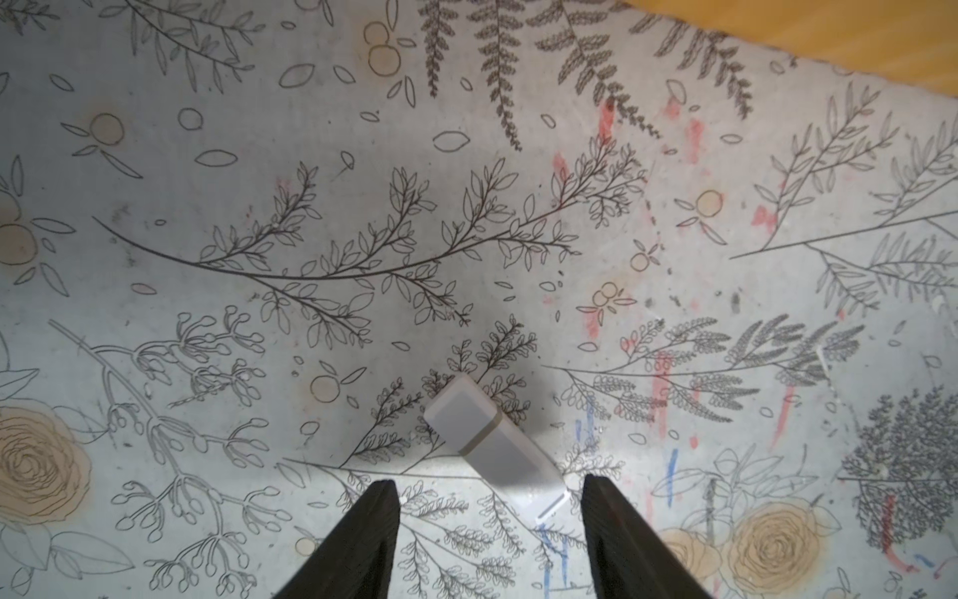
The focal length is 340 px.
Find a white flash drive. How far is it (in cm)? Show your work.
Pixel: (470, 423)
Opposite edges: (440, 392), (555, 510)
Span in pixels = √((555 − 440)² + (510 − 392)²) = 165 px
Actual span ≈ 5.4 cm
Depth = focal length × actual span / span in pixels = 340 × 5.4 / 165 = 11.1 cm
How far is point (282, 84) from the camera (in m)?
0.09
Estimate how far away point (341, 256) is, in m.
0.10
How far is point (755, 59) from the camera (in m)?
0.09
